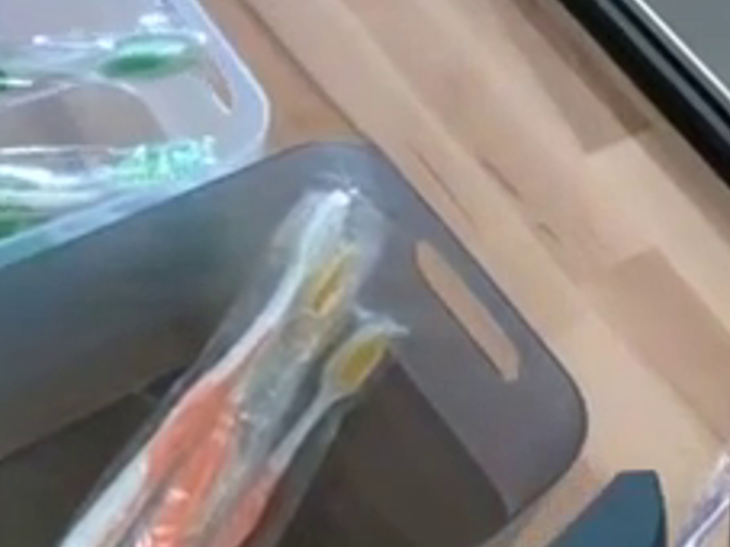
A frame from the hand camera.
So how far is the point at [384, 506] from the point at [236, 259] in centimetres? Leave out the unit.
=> 9.7
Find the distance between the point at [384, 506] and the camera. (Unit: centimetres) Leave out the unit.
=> 36.7
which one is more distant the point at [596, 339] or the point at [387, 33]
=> point at [387, 33]
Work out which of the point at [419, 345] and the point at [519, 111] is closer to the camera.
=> point at [419, 345]
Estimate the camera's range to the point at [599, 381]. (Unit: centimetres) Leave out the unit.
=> 39.9
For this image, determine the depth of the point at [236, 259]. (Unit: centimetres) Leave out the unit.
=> 36.3
